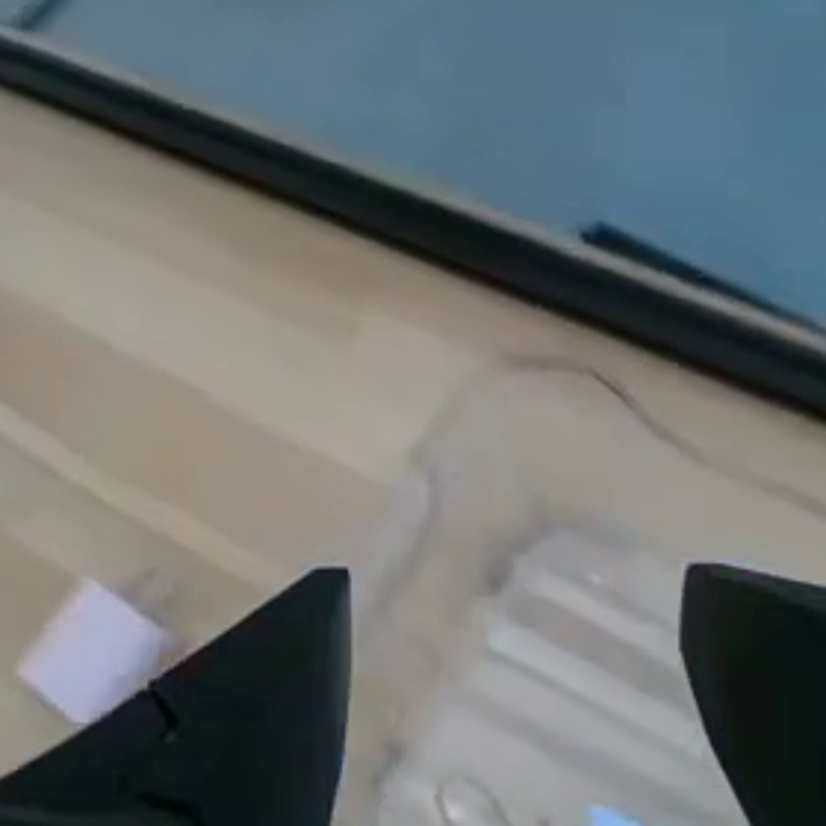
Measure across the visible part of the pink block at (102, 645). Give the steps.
Real span ≈ 4.5 cm
Edges: (54, 706), (135, 605)
Apparent span = √((135 - 54)² + (706 - 605)²) = 129 px
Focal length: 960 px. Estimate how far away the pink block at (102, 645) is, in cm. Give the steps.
Distance = focal length · real span / apparent span = 960 · 4.5 / 129 = 33.5 cm
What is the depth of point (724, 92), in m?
1.527
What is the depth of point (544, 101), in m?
1.570
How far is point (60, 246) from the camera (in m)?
0.460
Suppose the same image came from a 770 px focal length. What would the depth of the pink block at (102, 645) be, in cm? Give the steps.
Distance = focal length · real span / apparent span = 770 · 4.5 / 129 = 26.9 cm
